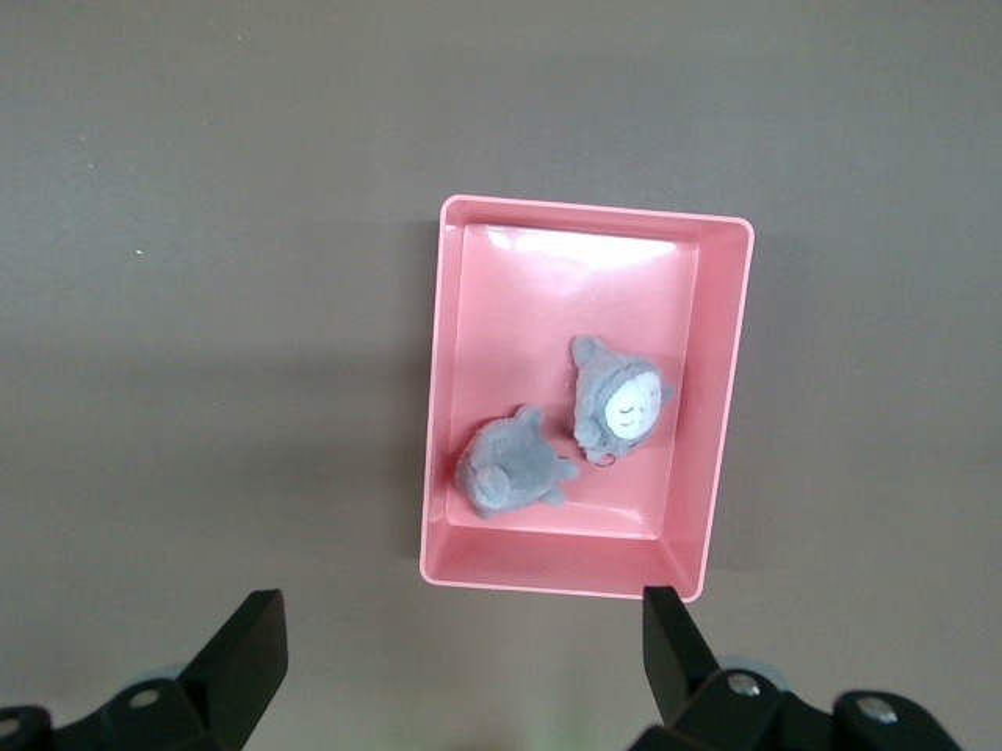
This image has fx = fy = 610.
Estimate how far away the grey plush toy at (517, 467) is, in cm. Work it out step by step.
True size ≈ 8.7 cm
Edge pixels: (470, 498), (550, 446)
Size in the image = sqrt((550 - 470)^2 + (498 - 446)^2) = 95 px
Distance from the camera = focal length * true size / size in the image = 610 * 8.7 / 95 = 55.9 cm
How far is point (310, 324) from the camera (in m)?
0.572
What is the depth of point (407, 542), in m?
0.611
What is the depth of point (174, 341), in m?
0.577
